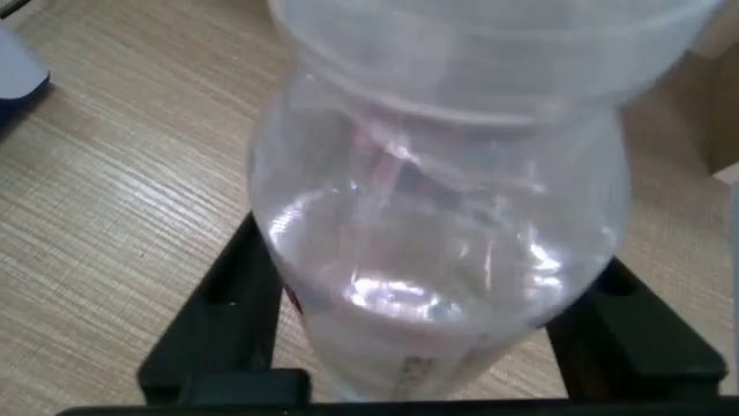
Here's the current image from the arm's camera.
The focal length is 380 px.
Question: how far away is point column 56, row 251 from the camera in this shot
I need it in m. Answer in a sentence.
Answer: The distance from the camera to point column 56, row 251 is 0.189m.

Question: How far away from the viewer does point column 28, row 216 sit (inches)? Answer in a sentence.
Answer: The estimated depth of point column 28, row 216 from the camera is 7.6in.

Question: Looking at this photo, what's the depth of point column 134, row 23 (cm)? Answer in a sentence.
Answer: The distance between the lens and point column 134, row 23 is 25.0cm.

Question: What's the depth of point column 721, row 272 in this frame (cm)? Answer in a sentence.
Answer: The depth of point column 721, row 272 is 26.2cm.

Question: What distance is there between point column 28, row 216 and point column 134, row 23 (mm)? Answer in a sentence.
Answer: The segment joining point column 28, row 216 and point column 134, row 23 has a length of 140mm.

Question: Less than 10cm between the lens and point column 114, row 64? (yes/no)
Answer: no

